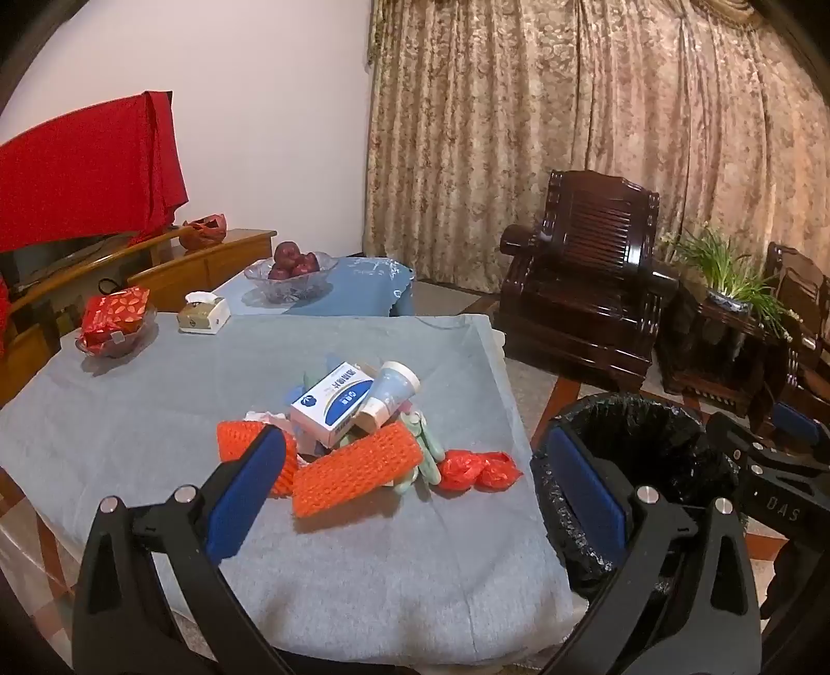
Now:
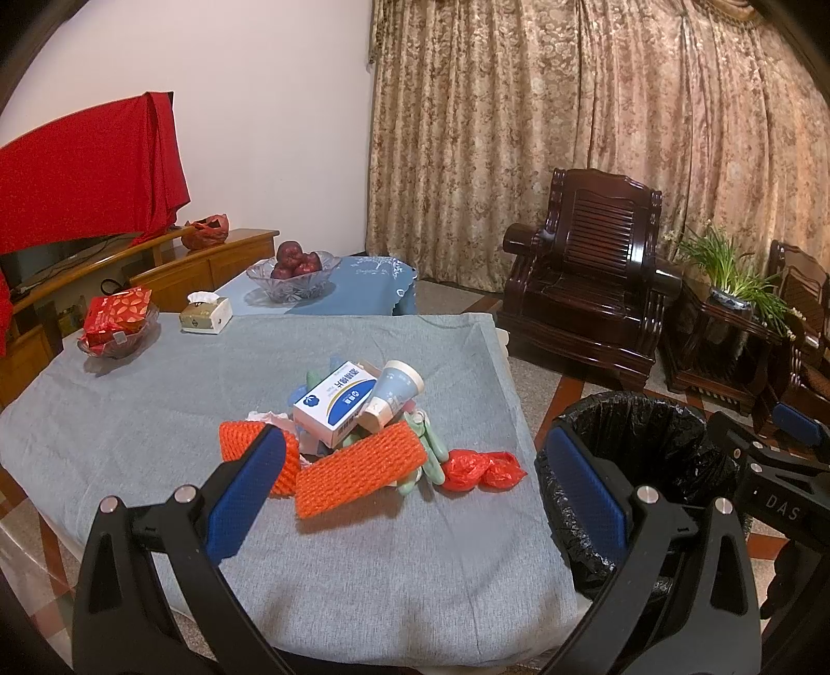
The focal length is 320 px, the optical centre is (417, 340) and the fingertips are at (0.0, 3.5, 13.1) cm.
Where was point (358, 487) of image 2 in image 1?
[355, 486]
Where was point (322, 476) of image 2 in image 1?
[319, 476]
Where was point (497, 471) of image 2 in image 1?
[493, 471]
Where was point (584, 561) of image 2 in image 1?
[579, 560]
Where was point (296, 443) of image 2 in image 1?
[294, 443]
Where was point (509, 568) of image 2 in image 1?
[504, 567]
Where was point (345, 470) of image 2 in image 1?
[342, 469]
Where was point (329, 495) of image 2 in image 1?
[326, 494]
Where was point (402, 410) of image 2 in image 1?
[399, 411]
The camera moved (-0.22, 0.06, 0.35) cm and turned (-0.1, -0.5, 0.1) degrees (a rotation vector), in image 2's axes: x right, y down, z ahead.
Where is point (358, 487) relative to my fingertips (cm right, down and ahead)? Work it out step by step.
Match in image 1: (355, 486)
Lens distortion: small
With the camera's turn undone = (355, 486) rotated by (0.1, 0.5, -0.1) degrees = (358, 485)
Disparity in y = 485 - 487 = -2 px, too small to triangulate
Estimated depth ~ 25.4 cm
Right of the camera ~ -5.1 cm
Down from the camera ~ 12.8 cm
Offset = (right, down, depth) - fingertips = (-5.1, 12.8, 25.4) - (0.0, 3.5, 13.1) = (-5.1, 9.3, 12.3) cm
Would closing now pinch that exact spot? no
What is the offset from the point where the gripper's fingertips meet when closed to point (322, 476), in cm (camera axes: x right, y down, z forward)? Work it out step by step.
Match in image 1: (319, 476)
Lens distortion: too large to triangulate
Estimated depth ~ 27.8 cm
Right of the camera ~ -9.2 cm
Down from the camera ~ 13.1 cm
Offset = (right, down, depth) - fingertips = (-9.2, 13.1, 27.8) - (0.0, 3.5, 13.1) = (-9.2, 9.6, 14.7) cm
Would closing now pinch that exact spot? no
